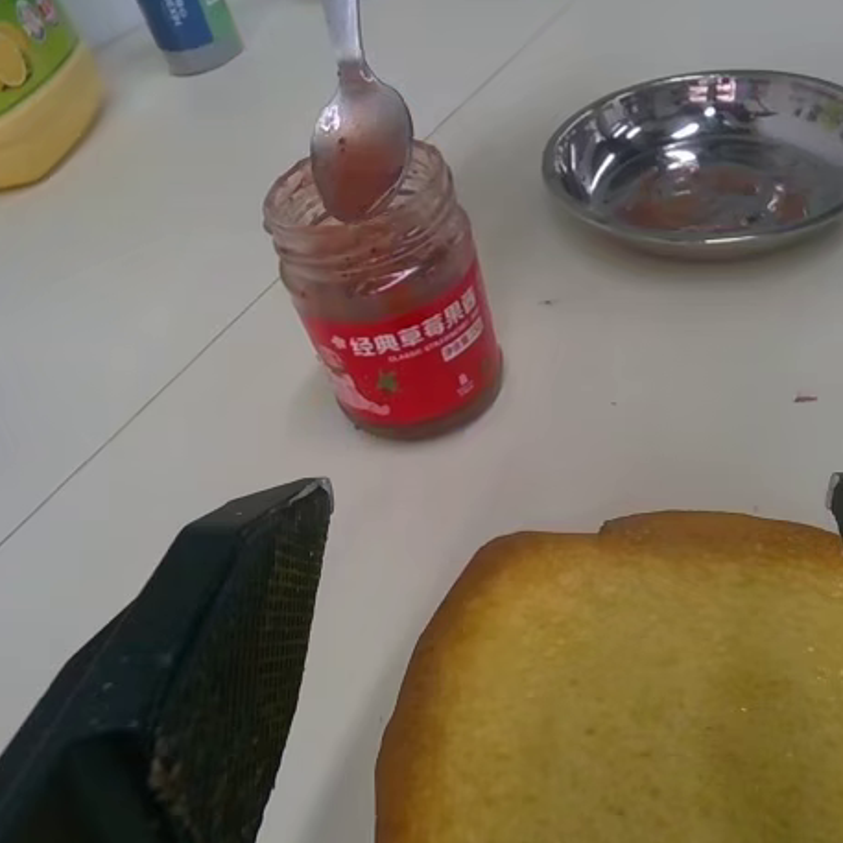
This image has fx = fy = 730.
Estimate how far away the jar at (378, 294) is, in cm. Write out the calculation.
Actual span ~ 5.4 cm
Edges: (301, 318), (476, 264)
Apparent span = sqrt((476 - 301)**2 + (318 - 264)**2) = 183 px
Distance = focal length * actual span / apparent span = 730 * 5.4 / 183 = 21.5 cm
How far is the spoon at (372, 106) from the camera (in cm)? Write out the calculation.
Actual span ~ 2.1 cm
Edges: (326, 103), (407, 109)
Apparent span = sqrt((407 - 326)**2 + (109 - 103)**2) = 81 px
Distance = focal length * actual span / apparent span = 730 * 2.1 / 81 = 18.9 cm
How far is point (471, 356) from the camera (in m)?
0.232
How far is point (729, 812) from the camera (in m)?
0.134
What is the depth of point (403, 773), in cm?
15.2
